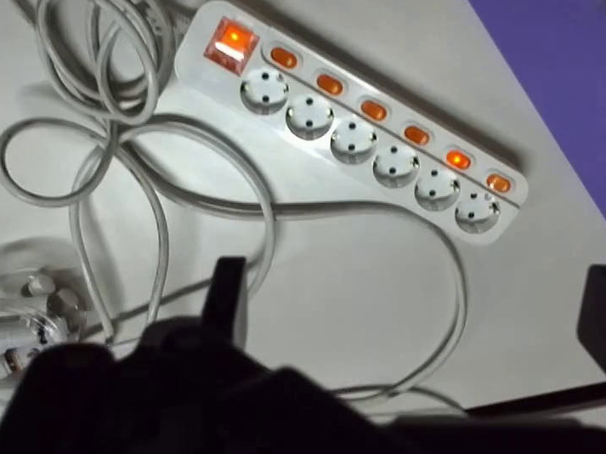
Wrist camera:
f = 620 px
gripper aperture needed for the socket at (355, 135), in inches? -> Maybe 1.5 inches.
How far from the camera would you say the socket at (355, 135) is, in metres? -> I'd say 0.529 metres.
